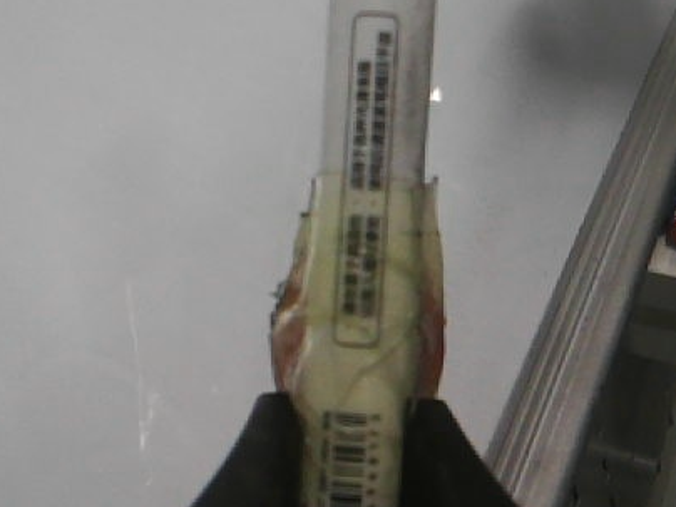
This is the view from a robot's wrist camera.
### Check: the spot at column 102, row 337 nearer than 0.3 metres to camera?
yes

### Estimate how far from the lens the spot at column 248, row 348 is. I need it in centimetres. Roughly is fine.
20 centimetres

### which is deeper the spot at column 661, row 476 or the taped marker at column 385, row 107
the spot at column 661, row 476

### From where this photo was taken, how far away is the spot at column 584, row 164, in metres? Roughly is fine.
0.24 metres

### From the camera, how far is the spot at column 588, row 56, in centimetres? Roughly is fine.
27 centimetres

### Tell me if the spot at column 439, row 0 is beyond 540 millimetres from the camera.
no

